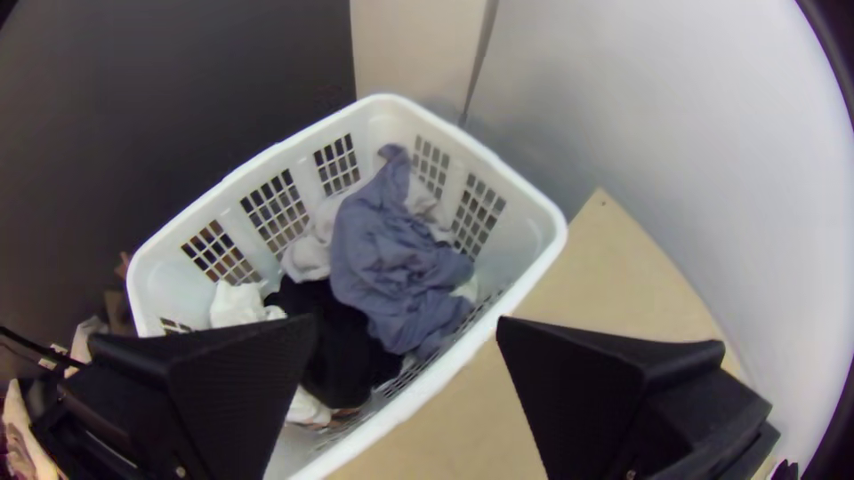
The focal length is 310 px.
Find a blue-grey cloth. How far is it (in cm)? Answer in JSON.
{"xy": [398, 272], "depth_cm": 47.5}
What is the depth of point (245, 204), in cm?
48.2
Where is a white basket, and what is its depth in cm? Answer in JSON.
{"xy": [223, 240], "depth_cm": 45.6}
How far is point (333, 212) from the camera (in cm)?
52.4
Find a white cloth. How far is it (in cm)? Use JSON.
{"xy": [307, 252], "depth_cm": 52.6}
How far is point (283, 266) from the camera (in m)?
0.53
